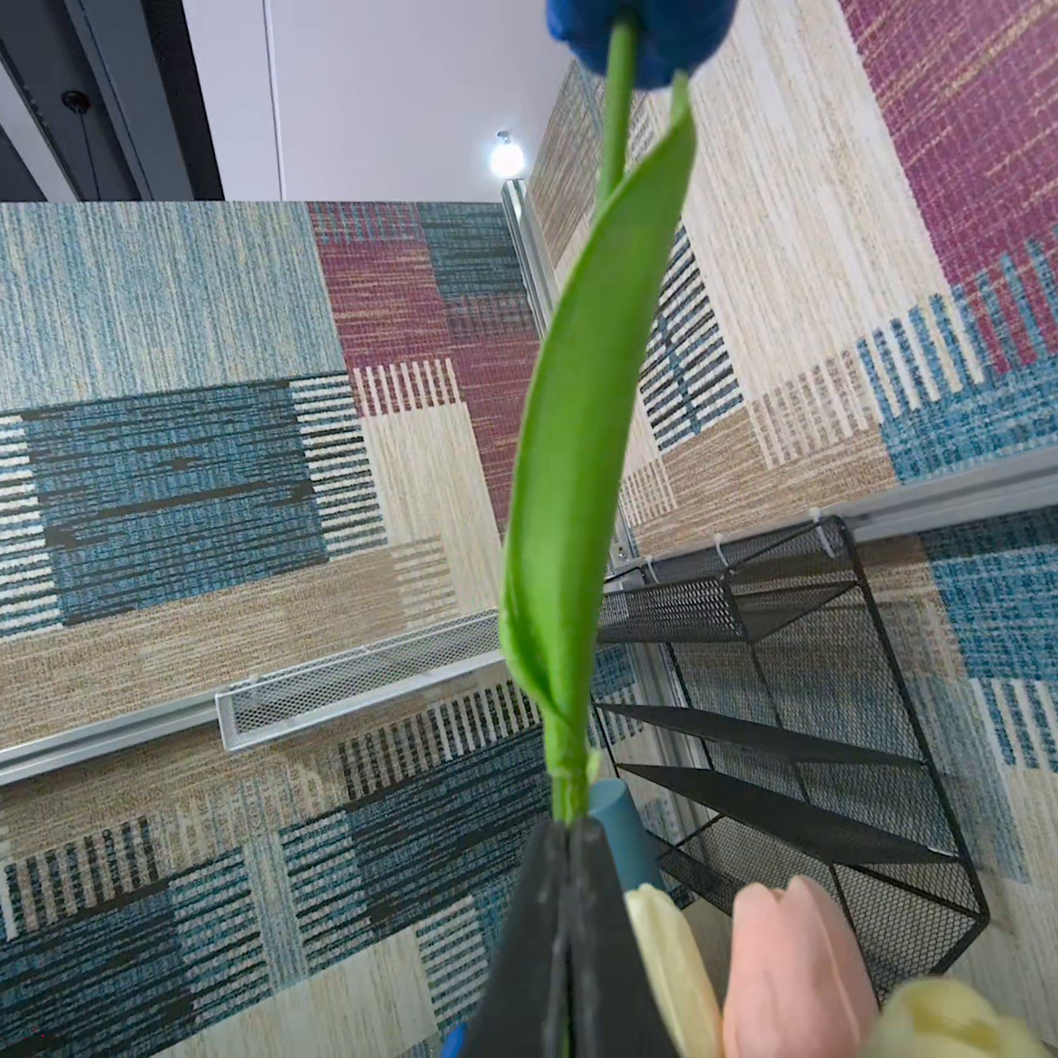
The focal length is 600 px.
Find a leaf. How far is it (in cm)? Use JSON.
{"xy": [543, 597], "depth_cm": 9.6}
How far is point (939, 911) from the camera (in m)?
0.471
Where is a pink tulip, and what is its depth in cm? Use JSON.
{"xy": [801, 997], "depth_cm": 13.1}
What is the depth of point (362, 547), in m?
0.722
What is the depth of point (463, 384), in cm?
80.8
